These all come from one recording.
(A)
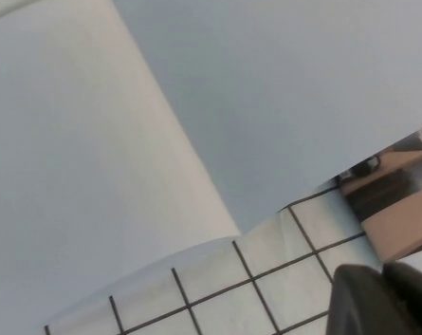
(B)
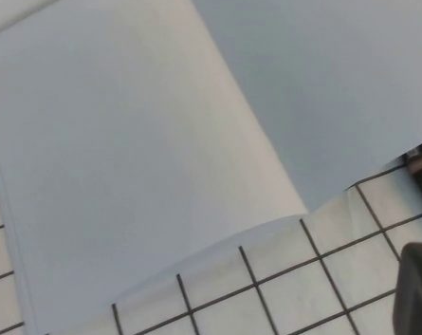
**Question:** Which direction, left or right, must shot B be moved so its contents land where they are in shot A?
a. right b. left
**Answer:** b

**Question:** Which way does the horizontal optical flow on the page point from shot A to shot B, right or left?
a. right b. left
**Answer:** a

